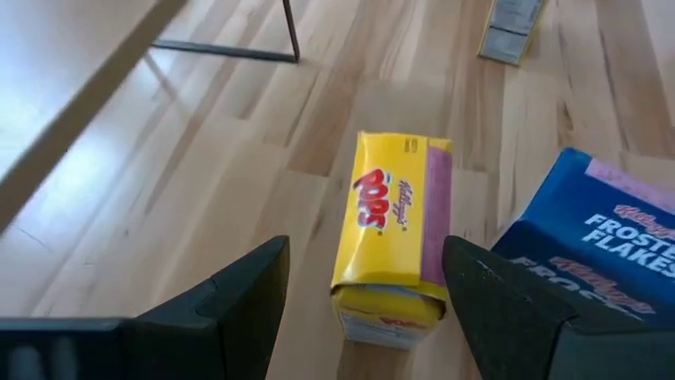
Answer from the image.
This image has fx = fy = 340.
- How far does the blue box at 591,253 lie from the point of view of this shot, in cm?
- 11.4 cm.
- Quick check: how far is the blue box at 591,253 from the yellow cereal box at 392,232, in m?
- 0.067 m.
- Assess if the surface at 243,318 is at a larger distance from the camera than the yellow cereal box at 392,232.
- No.
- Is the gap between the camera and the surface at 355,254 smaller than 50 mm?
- No.
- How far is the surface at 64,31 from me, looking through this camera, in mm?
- 159 mm.
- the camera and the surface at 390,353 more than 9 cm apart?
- Yes.
